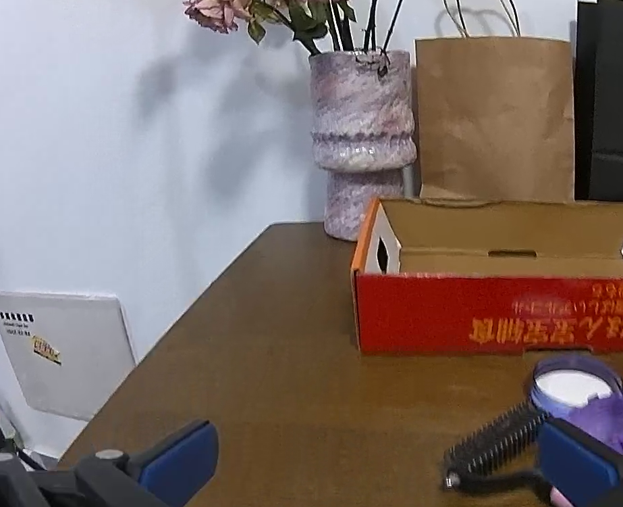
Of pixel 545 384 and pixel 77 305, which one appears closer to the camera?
pixel 545 384

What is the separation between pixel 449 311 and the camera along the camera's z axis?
0.36 m

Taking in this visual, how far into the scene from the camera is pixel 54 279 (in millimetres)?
957

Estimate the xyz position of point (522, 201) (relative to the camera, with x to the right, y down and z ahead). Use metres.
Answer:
(0.239, -0.063, 0.539)

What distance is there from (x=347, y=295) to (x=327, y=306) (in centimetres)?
2.8

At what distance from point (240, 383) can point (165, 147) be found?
53.4 centimetres

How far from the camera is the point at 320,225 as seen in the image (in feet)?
2.35

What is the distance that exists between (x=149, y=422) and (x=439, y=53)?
540mm

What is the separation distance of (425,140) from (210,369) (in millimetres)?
415

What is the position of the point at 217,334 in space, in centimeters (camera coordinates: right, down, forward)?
(-8.5, 7.1, 44.2)

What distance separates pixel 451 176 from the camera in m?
0.63

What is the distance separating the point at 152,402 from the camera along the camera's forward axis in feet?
1.16

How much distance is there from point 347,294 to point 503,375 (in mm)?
194

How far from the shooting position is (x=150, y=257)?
874 mm

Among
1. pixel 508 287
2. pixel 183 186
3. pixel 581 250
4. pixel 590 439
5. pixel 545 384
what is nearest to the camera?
pixel 590 439

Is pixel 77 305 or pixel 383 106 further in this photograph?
pixel 77 305

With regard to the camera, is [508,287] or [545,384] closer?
[545,384]

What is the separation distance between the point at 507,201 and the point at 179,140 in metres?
0.51

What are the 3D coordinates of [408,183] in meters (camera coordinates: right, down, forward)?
(0.136, -0.101, 0.704)

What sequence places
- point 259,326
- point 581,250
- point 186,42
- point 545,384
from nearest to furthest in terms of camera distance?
1. point 545,384
2. point 259,326
3. point 581,250
4. point 186,42

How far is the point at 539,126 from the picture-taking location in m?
0.57

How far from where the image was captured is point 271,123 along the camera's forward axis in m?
0.73

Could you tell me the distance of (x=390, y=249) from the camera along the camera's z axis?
1.707 feet
